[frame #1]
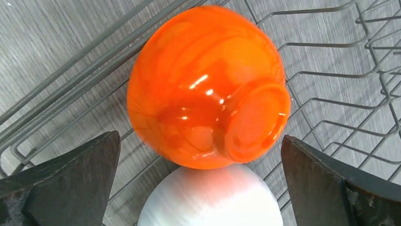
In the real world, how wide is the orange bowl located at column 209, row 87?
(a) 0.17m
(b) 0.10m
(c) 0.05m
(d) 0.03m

b

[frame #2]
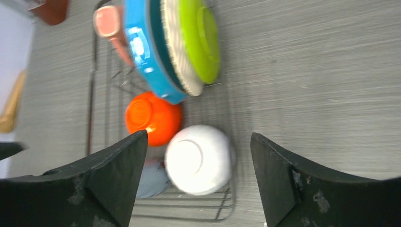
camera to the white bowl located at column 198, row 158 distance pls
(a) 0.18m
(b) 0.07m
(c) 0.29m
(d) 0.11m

c

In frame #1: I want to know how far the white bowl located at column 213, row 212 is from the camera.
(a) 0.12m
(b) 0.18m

b

